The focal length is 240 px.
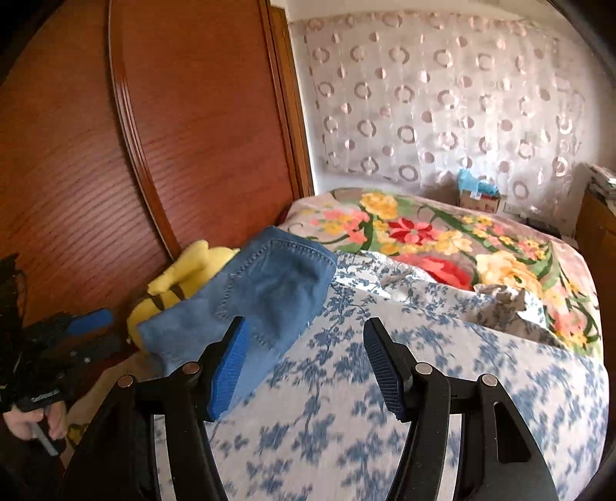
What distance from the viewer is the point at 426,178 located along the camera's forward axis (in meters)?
1.537

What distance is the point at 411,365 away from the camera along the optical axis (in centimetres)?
7.9

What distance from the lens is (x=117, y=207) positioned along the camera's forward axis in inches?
16.14

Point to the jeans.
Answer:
(250, 297)

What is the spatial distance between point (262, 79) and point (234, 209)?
48.6cm

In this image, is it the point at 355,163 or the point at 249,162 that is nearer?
the point at 249,162

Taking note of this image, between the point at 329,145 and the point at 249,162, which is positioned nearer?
the point at 249,162

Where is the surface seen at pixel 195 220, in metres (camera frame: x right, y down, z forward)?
(-0.299, -0.130, 0.603)

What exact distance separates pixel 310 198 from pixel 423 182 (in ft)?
3.516

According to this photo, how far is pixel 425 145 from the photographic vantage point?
1388mm

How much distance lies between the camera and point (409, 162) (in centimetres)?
153.2

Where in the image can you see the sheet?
(340, 392)

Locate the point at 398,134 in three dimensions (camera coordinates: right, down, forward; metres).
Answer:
(0.689, -0.962, 1.440)

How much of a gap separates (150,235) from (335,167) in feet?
5.535

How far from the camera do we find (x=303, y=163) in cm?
94.8

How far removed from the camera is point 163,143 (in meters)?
0.458

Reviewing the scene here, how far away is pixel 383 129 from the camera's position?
57.79 inches

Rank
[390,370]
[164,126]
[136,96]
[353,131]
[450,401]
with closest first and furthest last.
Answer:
1. [450,401]
2. [390,370]
3. [136,96]
4. [164,126]
5. [353,131]

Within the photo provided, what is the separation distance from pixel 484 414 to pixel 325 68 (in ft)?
6.584
